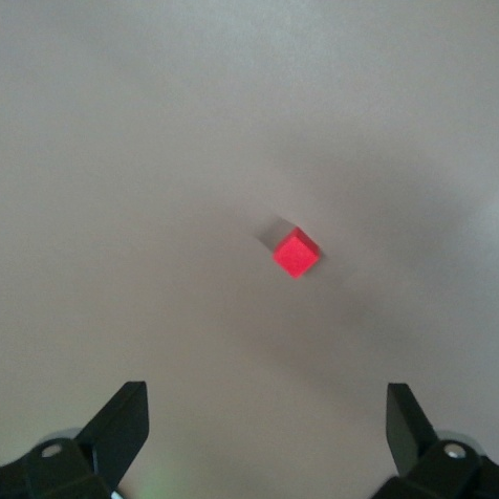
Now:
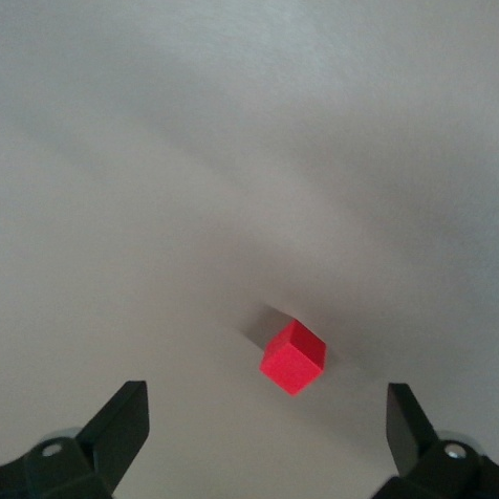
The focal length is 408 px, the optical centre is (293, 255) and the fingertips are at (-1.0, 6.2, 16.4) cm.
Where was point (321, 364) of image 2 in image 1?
[317, 255]
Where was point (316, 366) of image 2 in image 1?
[313, 255]
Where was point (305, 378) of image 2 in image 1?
[305, 264]
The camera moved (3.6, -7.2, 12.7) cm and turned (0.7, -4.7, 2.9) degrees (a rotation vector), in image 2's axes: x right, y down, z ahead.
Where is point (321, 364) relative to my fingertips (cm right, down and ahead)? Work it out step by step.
Same point in image 1: (317, 255)
Lens distortion: small
With the camera's turn undone = (317, 255) rotated by (-0.7, 4.7, -2.9) degrees = (351, 258)
Parallax in y = 258 − 364 = -106 px
Pixels from centre = 258 − 255 = 3 px
Depth = (focal length × move down − pixels from centre × move ahead) / parallax = (408 × (-7.2) − 3 × 12.7) / (-106) = (-2937.6 − 38.1) / (-106) = -2975.7 / (-106) = 28.1 cm
Right of the camera = (x − centre x) × depth / focal length = (321 − 293) × 28.1 / 408 = 1.9 cm
Down from the camera = (y − centre y) × depth / focal length = (364 − 255) × 28.1 / 408 = 7.5 cm
Offset = (right, down, depth) − fingertips = (1.9, 7.5, 28.1) − (-1.0, 6.2, 16.4) = (2.9, 1.3, 11.7) cm
If I closed now, would that point be between the fingertips? no
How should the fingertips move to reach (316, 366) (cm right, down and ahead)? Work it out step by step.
Same point in image 1: (313, 255)
Lens distortion: small
With the camera's turn undone = (313, 255) rotated by (-0.7, 4.7, -2.9) degrees = (347, 258)
Parallax in y = 258 − 366 = -108 px
Pixels from centre = 258 − 255 = 3 px
Depth = (focal length × move down − pixels from centre × move ahead) / parallax = (408 × (-7.2) − 3 × 12.7) / (-108) = (-2937.6 − 38.1) / (-108) = -2975.7 / (-108) = 27.6 cm
Right of the camera = (x − centre x) × depth / focal length = (316 − 293) × 27.6 / 408 = 1.6 cm
Down from the camera = (y − centre y) × depth / focal length = (366 − 255) × 27.6 / 408 = 7.5 cm
Offset = (right, down, depth) − fingertips = (1.6, 7.5, 27.6) − (-1.0, 6.2, 16.4) = (2.6, 1.3, 11.2) cm
If I closed now, would that point be between the fingertips? no
